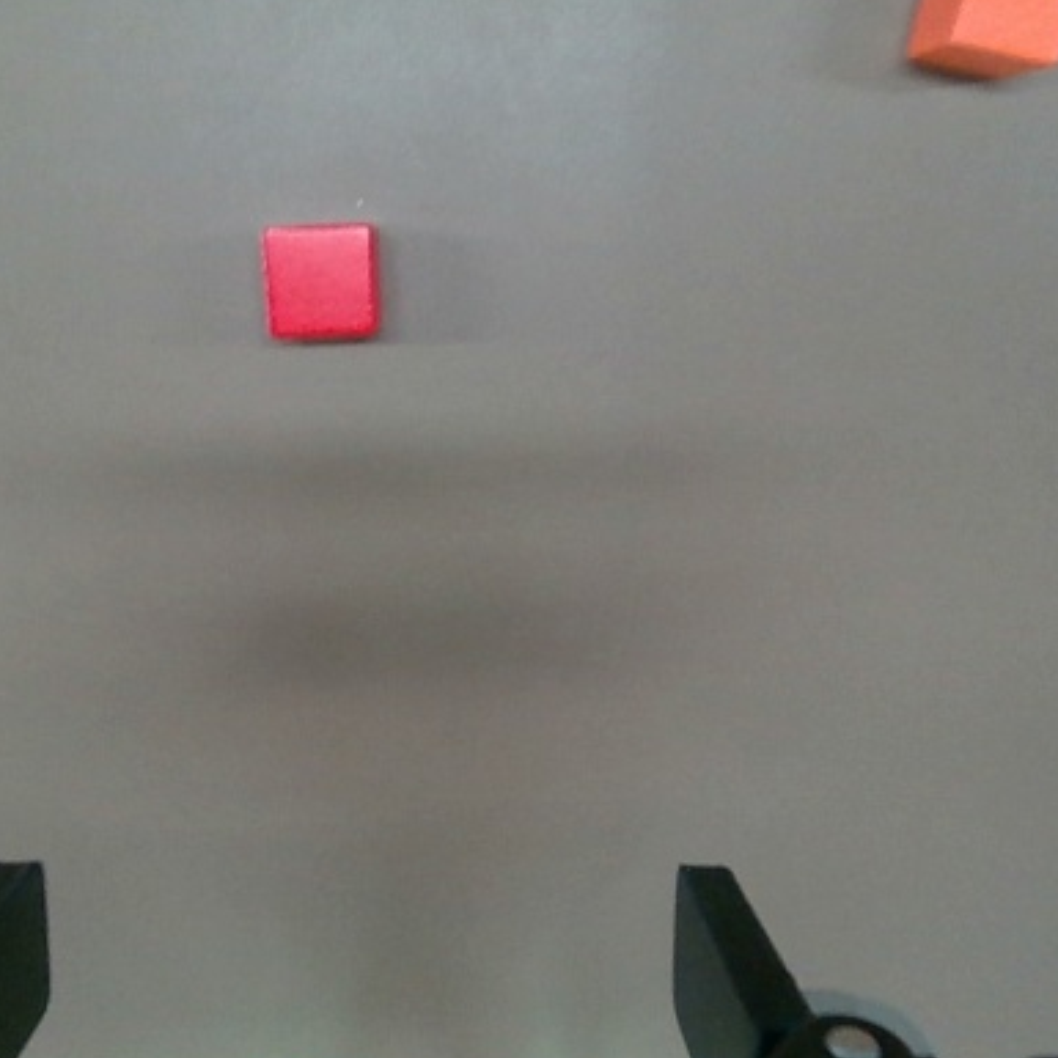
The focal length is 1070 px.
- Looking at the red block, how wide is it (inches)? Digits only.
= 2.1
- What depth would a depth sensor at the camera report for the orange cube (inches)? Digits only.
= 17.8
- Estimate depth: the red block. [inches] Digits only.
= 19.0
